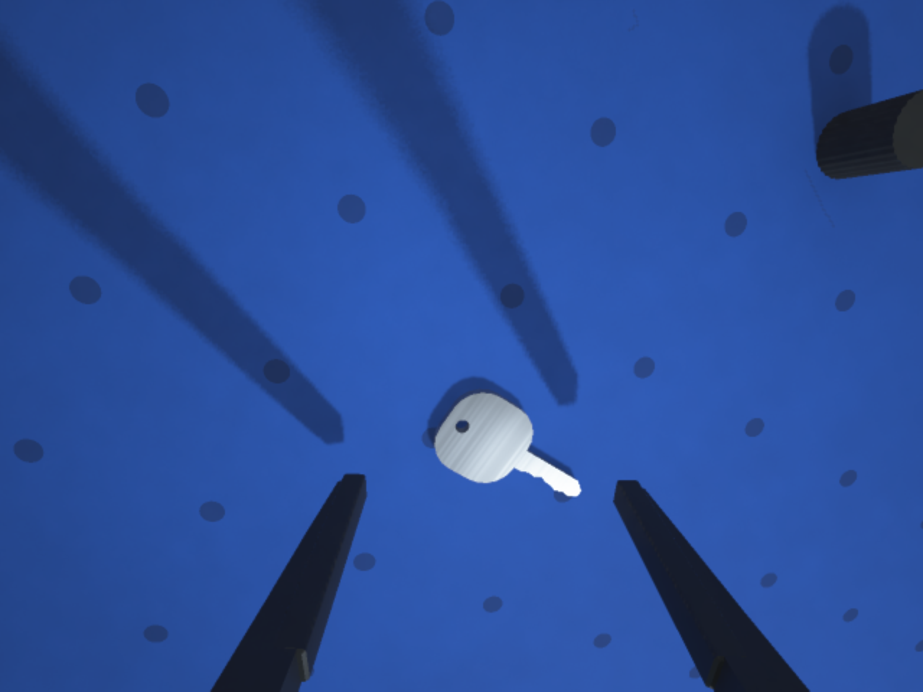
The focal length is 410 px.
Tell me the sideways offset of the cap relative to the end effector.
Right: 0.089 metres
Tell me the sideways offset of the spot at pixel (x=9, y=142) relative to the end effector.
Left: 0.103 metres
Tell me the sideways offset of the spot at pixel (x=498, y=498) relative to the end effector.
Right: 0.004 metres
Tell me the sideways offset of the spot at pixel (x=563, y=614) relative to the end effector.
Right: 0.027 metres
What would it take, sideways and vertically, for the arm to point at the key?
Right: 0.002 metres / up: 0.006 metres
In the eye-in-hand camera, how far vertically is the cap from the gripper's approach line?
Up: 0.084 metres
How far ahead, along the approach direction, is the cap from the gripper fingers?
0.018 metres
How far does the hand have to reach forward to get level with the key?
0.012 metres
